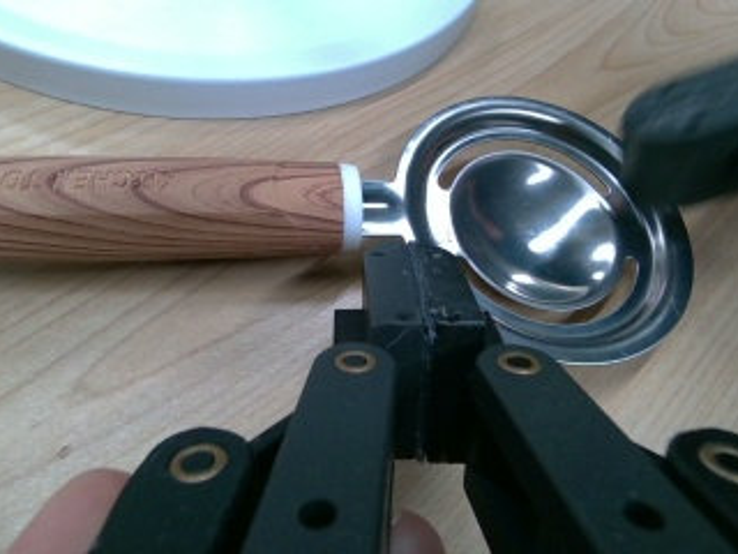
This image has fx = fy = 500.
**Question:** Estimate how far from the lens pixel (298, 326) is. Roughly is fine. Reply in plain English.
**Answer:** It's roughly 4 inches from the lens.

**Question:** farther from camera: the white collar at pixel (351, 208) than pixel (395, 303)?
**Answer:** yes

**Question:** depth of pixel (54, 423)
Roughly is fine. Reply in plain English.
**Answer:** Its depth is about 3 inches.

**Question:** Which one's further back, pixel (603, 231) or pixel (44, 412)? Reply in plain English.
**Answer:** That would be pixel (603, 231).

**Question:** Please determine how far apart pixel (603, 231) and the handle at pixel (98, 206) are. Roughly is fine. Reply in plain English.
**Answer:** It comes to 4 inches.

